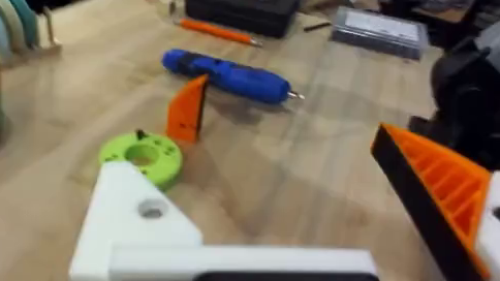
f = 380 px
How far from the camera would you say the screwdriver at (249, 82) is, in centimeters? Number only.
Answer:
54.6
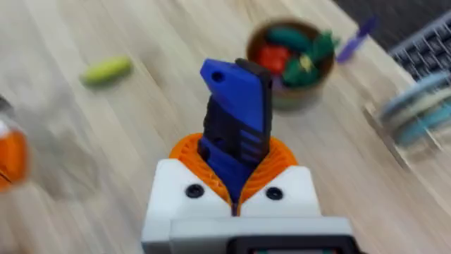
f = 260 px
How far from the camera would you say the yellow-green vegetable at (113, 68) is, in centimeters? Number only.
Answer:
47.0
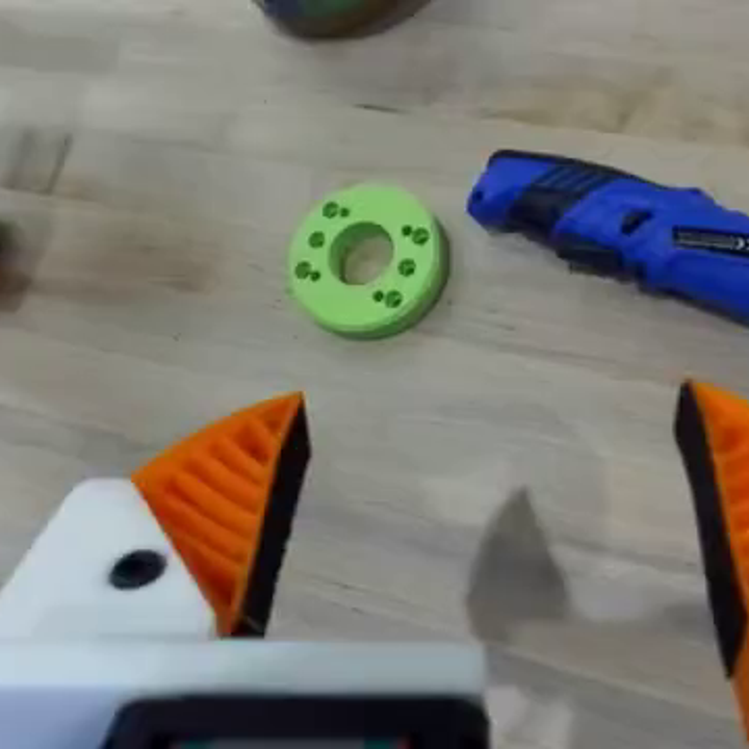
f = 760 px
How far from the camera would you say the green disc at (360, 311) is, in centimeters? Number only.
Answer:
40.9
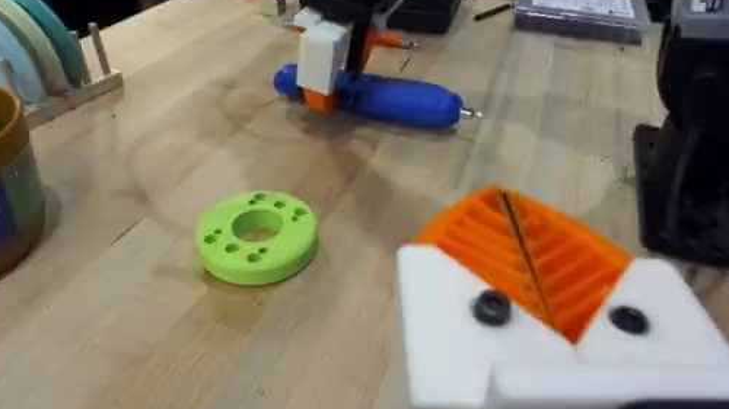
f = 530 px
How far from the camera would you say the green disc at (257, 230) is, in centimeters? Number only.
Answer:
41.1
